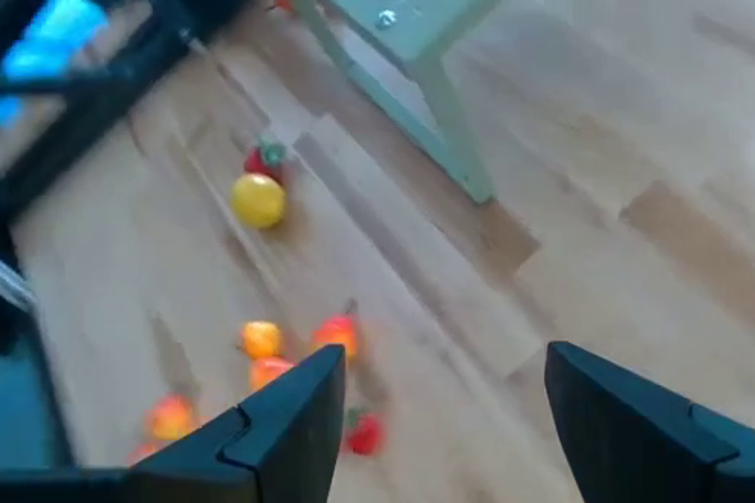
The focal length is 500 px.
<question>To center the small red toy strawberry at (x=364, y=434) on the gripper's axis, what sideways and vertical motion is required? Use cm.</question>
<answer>left: 3.9 cm; down: 15.5 cm</answer>
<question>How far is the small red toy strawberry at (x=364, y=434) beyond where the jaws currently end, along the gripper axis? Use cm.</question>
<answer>16.8 cm</answer>
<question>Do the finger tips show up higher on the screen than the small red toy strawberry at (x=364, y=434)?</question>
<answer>yes</answer>
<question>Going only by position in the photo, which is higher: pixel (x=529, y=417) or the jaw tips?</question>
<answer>the jaw tips</answer>
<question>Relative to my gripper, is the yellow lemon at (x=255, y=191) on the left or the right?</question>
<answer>left</answer>
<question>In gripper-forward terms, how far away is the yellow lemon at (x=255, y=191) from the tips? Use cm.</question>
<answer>29.7 cm</answer>
